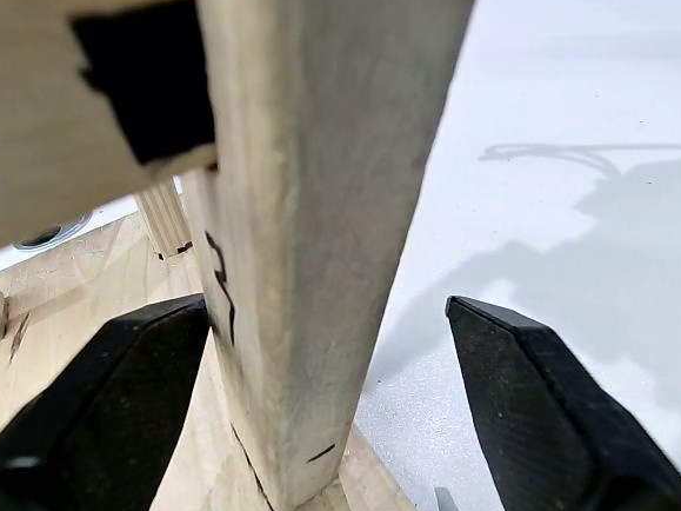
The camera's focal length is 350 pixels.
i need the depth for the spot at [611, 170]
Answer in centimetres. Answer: around 22.1 centimetres
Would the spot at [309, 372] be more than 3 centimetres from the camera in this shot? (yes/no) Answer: yes
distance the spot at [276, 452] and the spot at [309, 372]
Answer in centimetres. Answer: around 2.8 centimetres
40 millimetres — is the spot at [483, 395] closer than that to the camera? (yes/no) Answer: no
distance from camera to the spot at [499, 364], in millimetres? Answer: around 72 millimetres
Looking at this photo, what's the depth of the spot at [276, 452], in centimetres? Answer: around 7.6 centimetres
